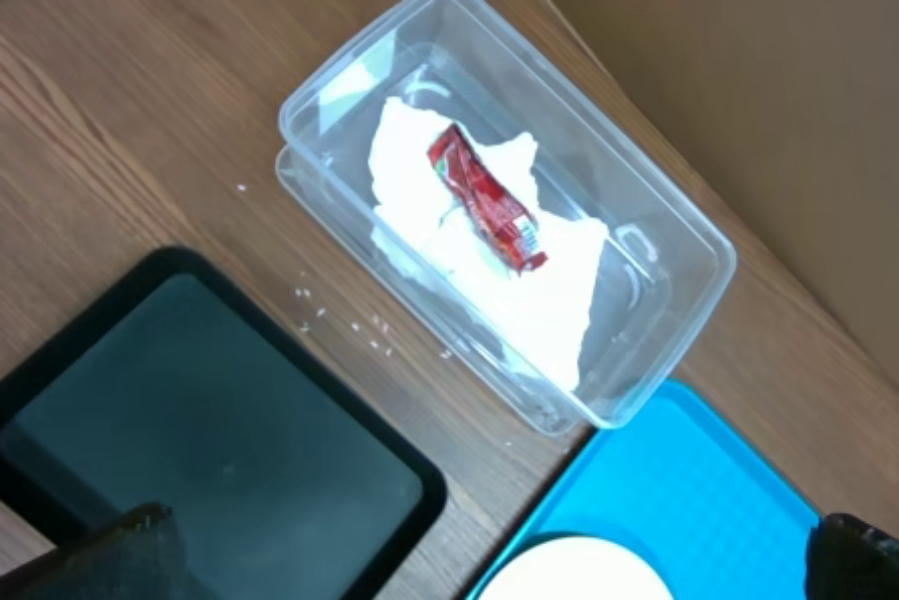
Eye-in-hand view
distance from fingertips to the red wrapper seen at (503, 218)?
0.447 meters
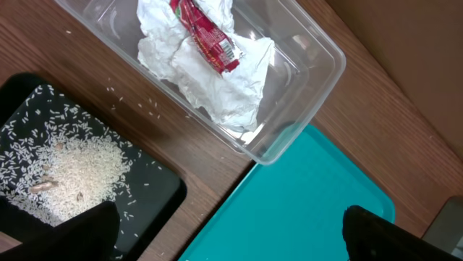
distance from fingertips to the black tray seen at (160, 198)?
0.311 meters
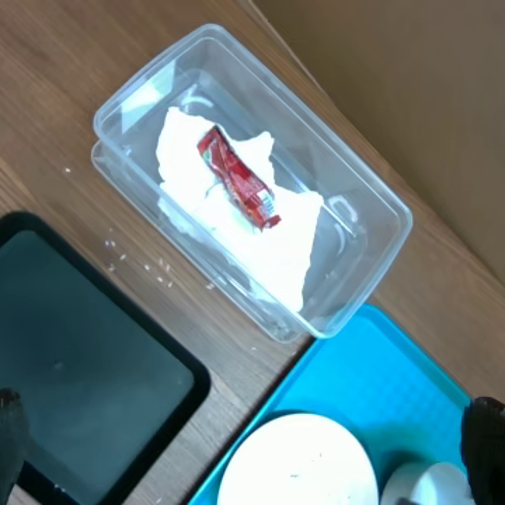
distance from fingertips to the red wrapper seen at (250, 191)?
0.448 meters
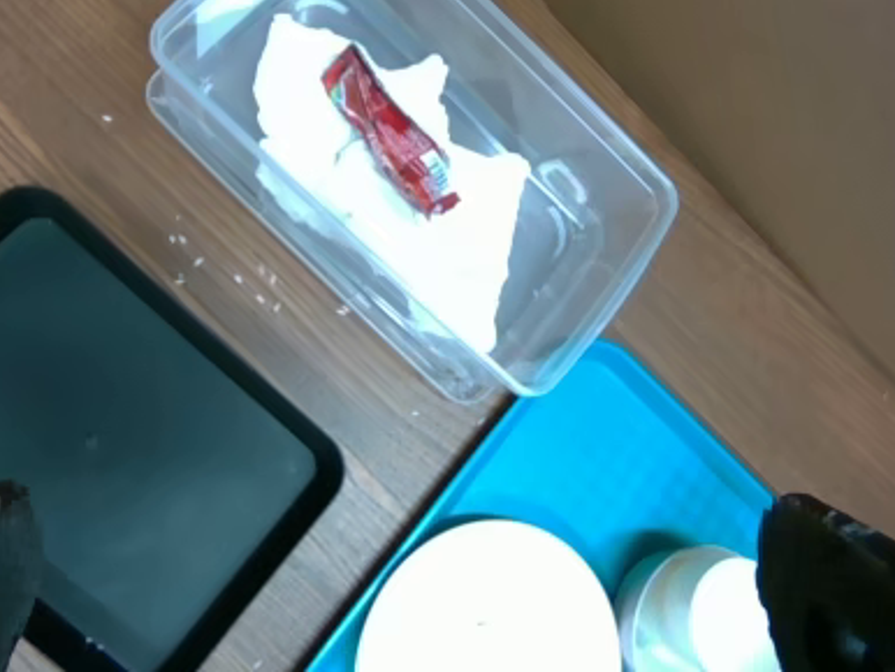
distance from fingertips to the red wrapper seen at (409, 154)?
0.447 meters
